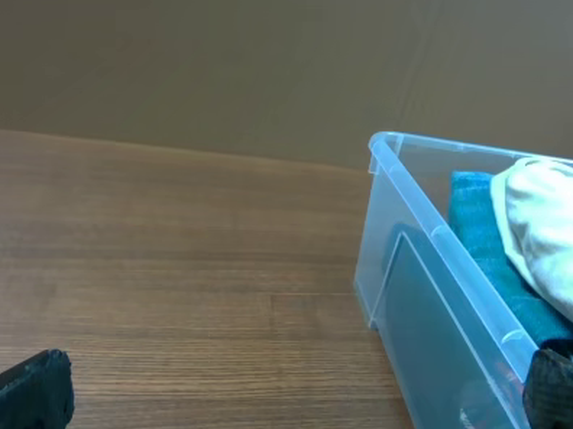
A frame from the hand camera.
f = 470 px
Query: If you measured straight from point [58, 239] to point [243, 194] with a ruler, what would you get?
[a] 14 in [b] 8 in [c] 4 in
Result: b
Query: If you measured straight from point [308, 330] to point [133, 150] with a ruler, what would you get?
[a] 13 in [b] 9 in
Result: a
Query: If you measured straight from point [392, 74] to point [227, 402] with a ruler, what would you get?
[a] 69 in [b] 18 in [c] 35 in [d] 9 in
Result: b
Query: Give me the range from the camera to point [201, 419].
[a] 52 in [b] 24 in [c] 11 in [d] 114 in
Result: c
